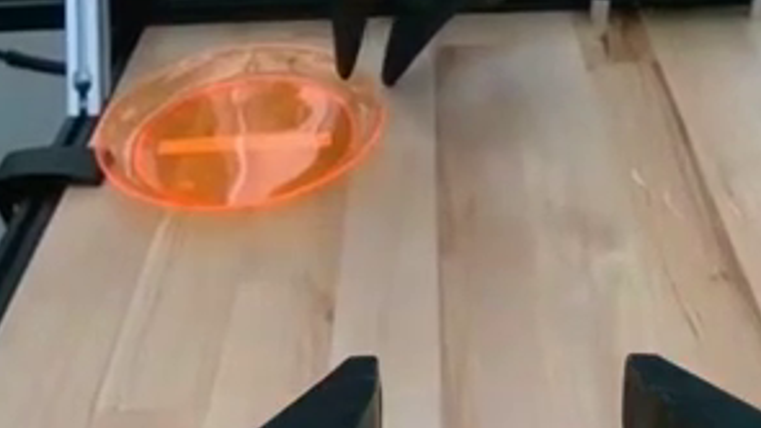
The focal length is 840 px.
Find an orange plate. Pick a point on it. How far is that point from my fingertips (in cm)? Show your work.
Where the fingertips would meet: pixel (517, 386), depth ≈ 10.9 cm
Orange plate: pixel (243, 130), depth ≈ 46.5 cm
Ahead = object depth − fingertip depth = 46.5 − 10.9 = 35.6 cm
Right of the fingertips ≈ -11.7 cm
Down from the fingertips ≈ -8.1 cm
Straight-line distance = √(ahead² + right² + down²) = √(35.6² + (-11.7)² + (-8.1)²) = 38.3 cm
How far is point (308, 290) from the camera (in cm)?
37.3
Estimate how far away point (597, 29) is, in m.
0.532
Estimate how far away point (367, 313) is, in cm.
36.1
